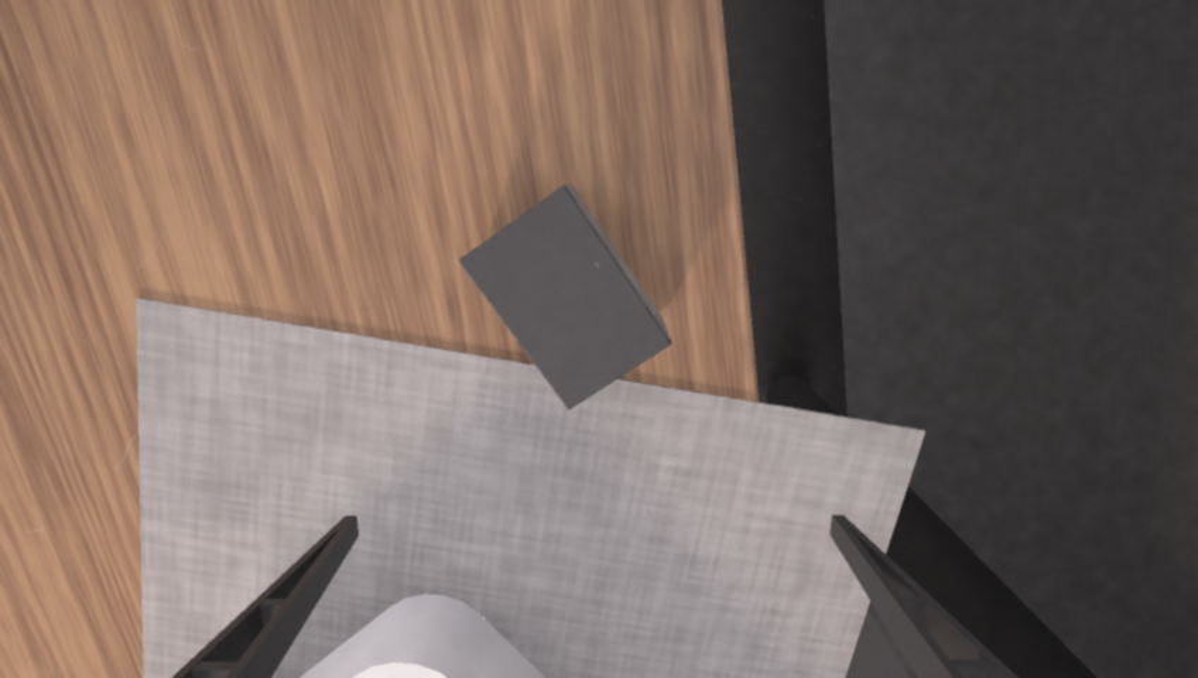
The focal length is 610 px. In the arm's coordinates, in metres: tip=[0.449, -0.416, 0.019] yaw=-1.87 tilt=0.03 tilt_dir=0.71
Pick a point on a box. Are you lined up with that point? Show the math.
Box: pixel (568, 297)
Where the gripper would land: (603, 366)
Offset right in the image ≈ -0.011 m
Offset up in the image ≈ 0.035 m
Image right, in the arm's axes = (cos(yaw), sin(yaw)) = (cos(-1.87), sin(-1.87)) = (-0.295, -0.956)
Image up, in the arm's axes = (-sin(yaw), cos(yaw)) = (0.956, -0.295)
Move = offset right × image right + offset up × image up = -0.011 × (-0.295, -0.956) + 0.035 × (0.956, -0.295) = (0.037, 0.000) m
Goal = tip + move = (0.449, -0.416) + (0.037, 0.000) = (0.486, -0.416) m
Length of the move = √(0.037² + 0.000²) = 0.037 m
Lined up (within 0.02 m)? 0.037 ≥ 0.02, so no
